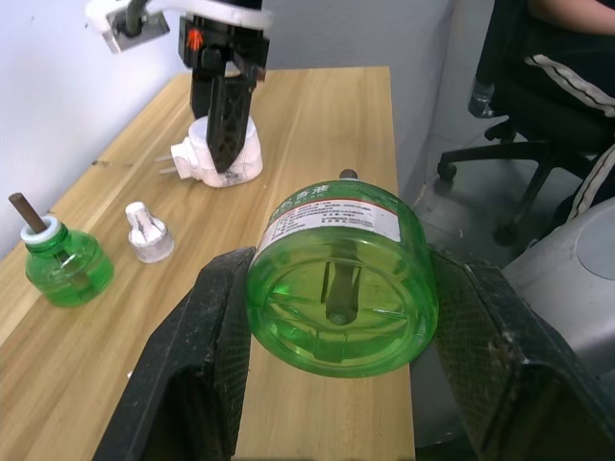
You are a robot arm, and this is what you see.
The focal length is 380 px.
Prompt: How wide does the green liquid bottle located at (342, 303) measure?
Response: 42 millimetres

